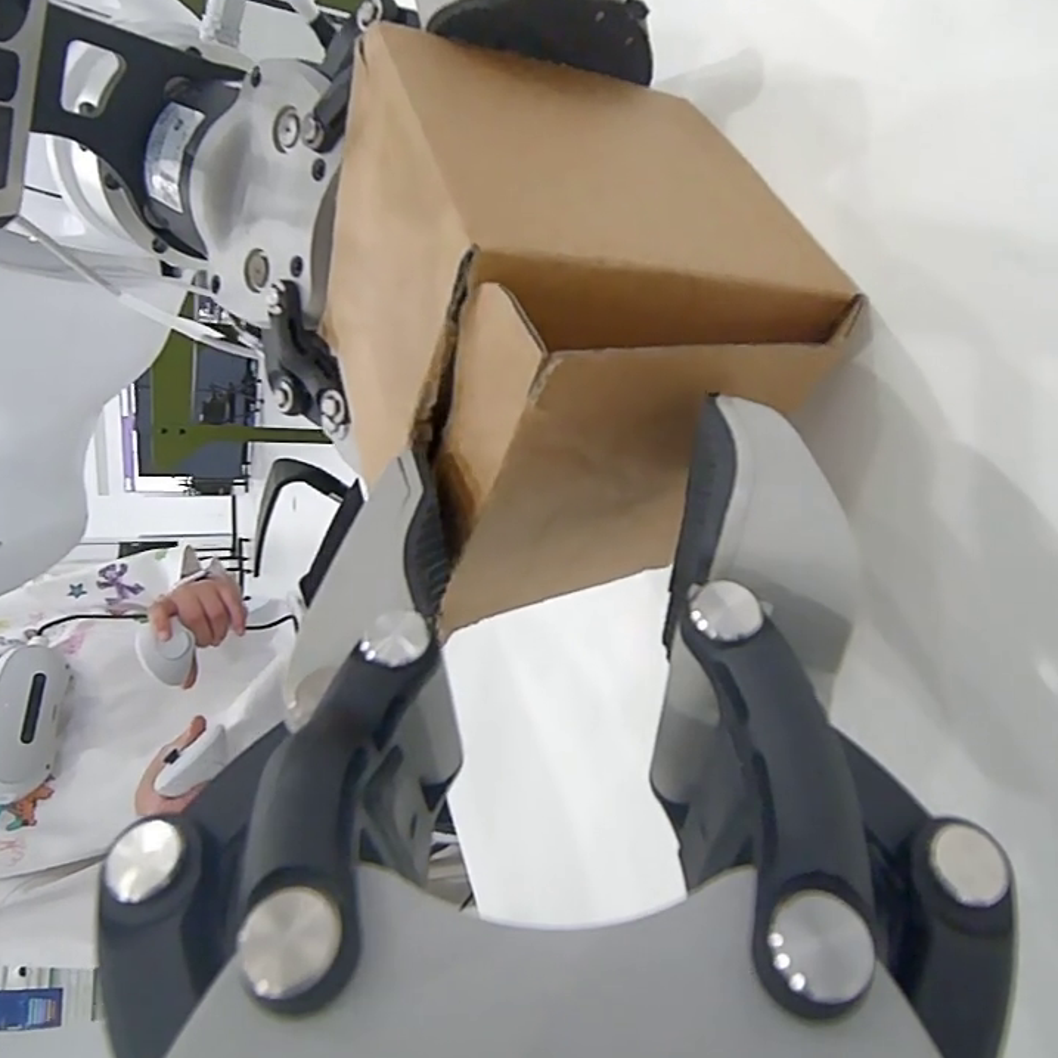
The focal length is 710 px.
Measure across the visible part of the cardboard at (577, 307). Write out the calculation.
Real size ≈ 12.4 cm
Edge pixels: (502, 610), (632, 88)
Size in pixels = √((632 − 502)² + (610 − 88)²) = 538 px
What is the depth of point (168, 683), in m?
0.74
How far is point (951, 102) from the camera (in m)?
0.13
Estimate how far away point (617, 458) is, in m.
0.13
